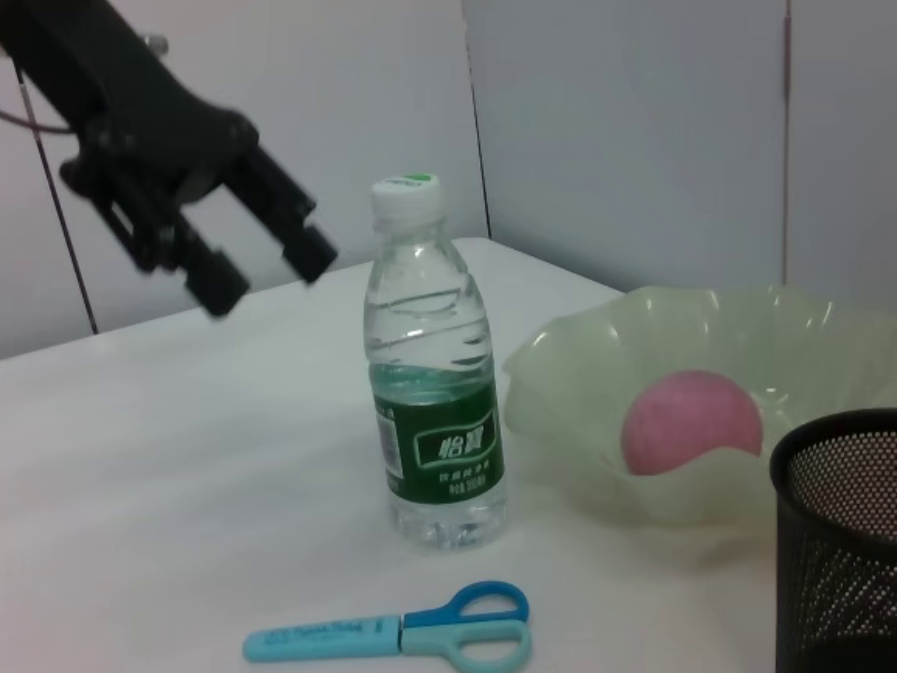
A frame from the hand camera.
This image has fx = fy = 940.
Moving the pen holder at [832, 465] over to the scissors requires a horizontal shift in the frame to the left.
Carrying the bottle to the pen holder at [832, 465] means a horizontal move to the right in the frame.
